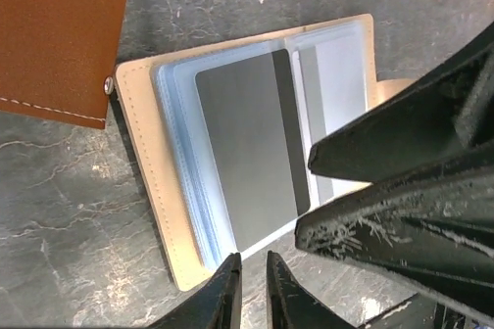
[INFO] the brown wallet @ (28,37) horizontal side vs hand: left
[INFO] the grey credit card @ (243,154) horizontal offset from tool tip: 0.4 centimeters to the left
[INFO] end effector advance needed to reach the brown wallet @ (28,37): 3.3 centimeters
